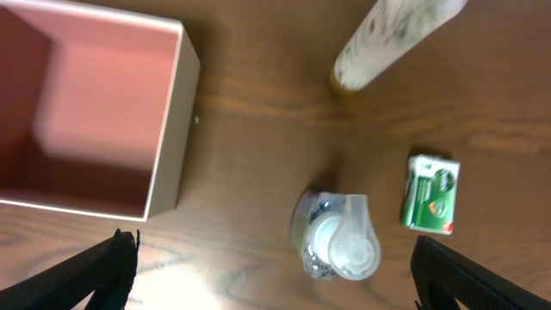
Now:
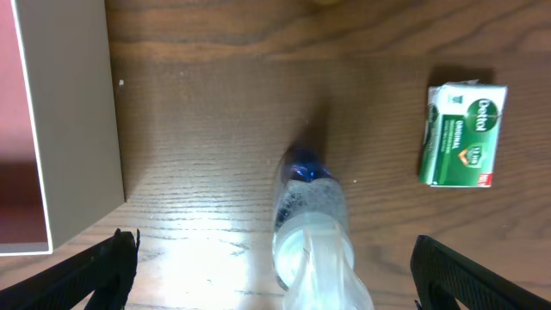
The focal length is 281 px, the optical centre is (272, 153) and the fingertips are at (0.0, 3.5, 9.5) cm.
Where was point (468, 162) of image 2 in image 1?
[435, 212]
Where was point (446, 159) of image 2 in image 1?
[420, 207]
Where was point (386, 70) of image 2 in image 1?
[381, 142]
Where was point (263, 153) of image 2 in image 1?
[289, 187]
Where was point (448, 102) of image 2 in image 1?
[421, 167]
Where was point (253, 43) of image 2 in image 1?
[293, 110]
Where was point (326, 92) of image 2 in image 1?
[339, 150]
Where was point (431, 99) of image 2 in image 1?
[411, 165]
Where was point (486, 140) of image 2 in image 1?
[447, 198]
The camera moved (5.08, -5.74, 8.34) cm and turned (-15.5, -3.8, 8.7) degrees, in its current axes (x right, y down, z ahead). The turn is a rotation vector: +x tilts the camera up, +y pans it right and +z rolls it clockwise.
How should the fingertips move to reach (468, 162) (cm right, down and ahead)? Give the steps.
Same point in image 1: (435, 212)
Lens distortion: small
Corrected for the turn = (435, 212) rotated by (15.5, 3.8, -8.7) degrees = (461, 109)
Disparity in y = 109 − 162 = -53 px
Pixels from centre = 109 − 153 = -44 px
Depth = (focal length × move down − pixels from centre × move ahead) / disparity = (281 × (-5.74) − (-44) × 8.34) / (-53) = (-1612.94 − (-366.96)) / (-53) = -1245.98 / (-53) = 23.5 cm
Right of the camera ≈ 16.6 cm
Down from the camera ≈ 0.7 cm
From the fingertips = (right, down, depth) − fingertips = (16.6, 0.7, 23.5) − (0.0, 3.5, 9.5) = (16.6, -2.8, 14.0) cm
If I closed now, would that point be between the fingertips? no
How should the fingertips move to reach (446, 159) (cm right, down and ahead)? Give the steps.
Same point in image 1: (420, 207)
Lens distortion: small
Corrected for the turn = (420, 207) rotated by (15.5, 3.8, -8.7) degrees = (445, 106)
Disparity in y = 106 − 159 = -53 px
Pixels from centre = 106 − 153 = -47 px
Depth = (focal length × move down − pixels from centre × move ahead) / disparity = (281 × (-5.74) − (-47) × 8.34) / (-53) = (-1612.94 − (-391.98)) / (-53) = -1220.96 / (-53) = 23.0 cm
Right of the camera ≈ 14.4 cm
Down from the camera ≈ 0.5 cm
From the fingertips = (right, down, depth) − fingertips = (14.4, 0.5, 23.0) − (0.0, 3.5, 9.5) = (14.4, -3.0, 13.5) cm
If I closed now, would that point be between the fingertips? no
